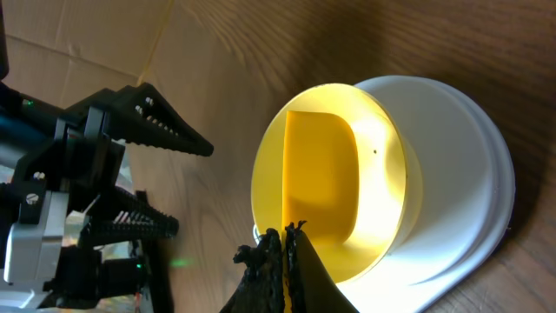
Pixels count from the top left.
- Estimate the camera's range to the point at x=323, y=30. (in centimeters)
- 30.5 cm
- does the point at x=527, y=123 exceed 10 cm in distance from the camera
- yes
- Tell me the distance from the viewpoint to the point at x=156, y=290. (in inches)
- 18.6 in
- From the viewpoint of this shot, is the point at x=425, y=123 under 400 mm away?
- yes
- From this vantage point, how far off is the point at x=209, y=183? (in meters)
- 0.431 m
